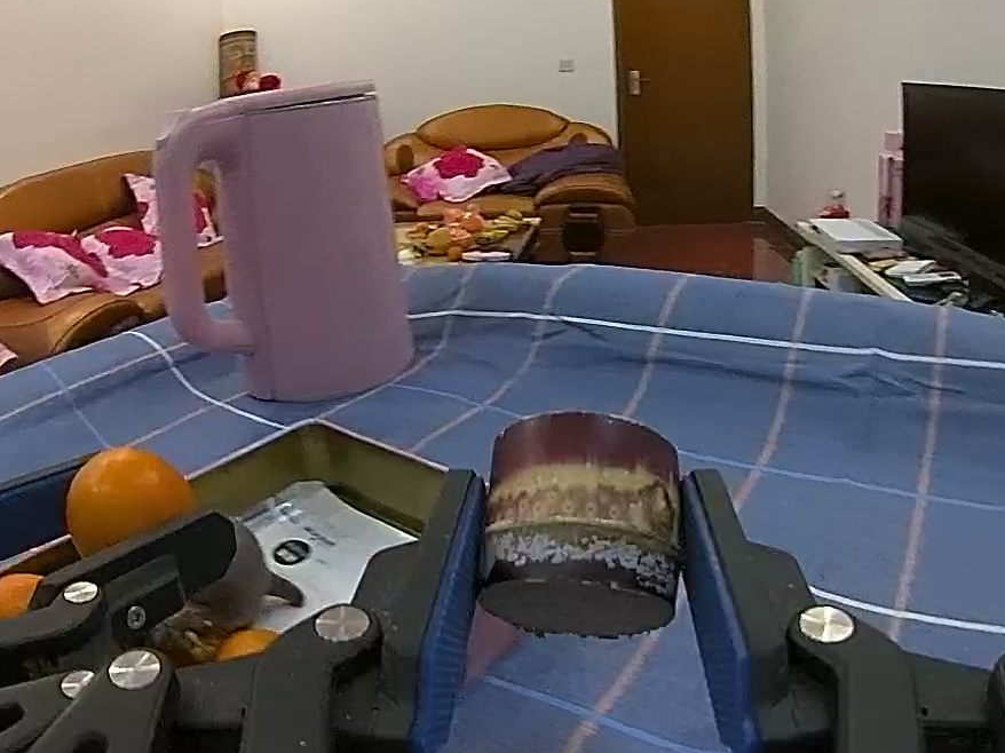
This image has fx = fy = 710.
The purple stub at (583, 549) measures 3.0cm across.
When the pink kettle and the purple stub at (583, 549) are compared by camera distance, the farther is the pink kettle.
